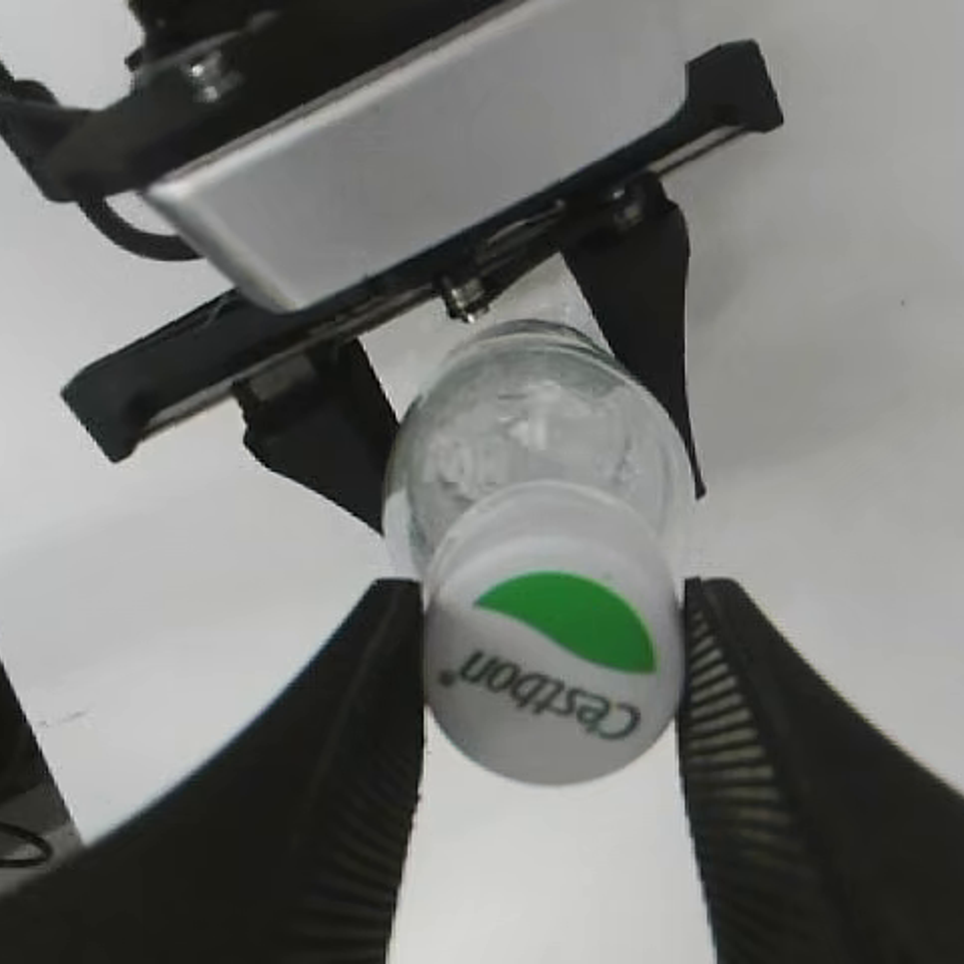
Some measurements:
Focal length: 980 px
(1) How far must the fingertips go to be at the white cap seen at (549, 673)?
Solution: 5 millimetres
